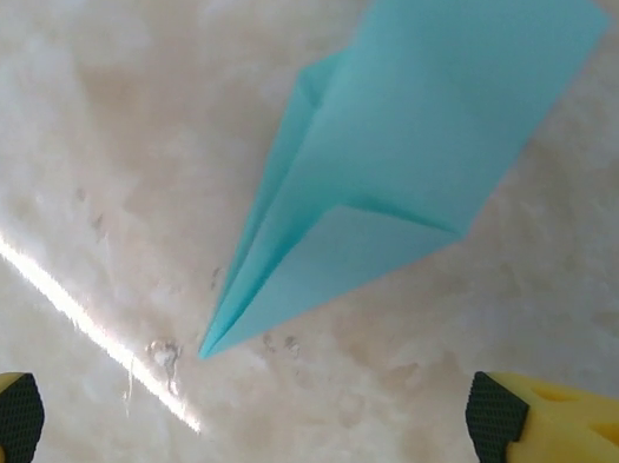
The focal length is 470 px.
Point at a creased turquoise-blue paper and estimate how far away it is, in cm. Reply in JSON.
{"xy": [403, 127], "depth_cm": 20.0}
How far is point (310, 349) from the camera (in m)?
0.213
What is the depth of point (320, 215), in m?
0.201
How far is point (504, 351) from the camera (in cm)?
22.4
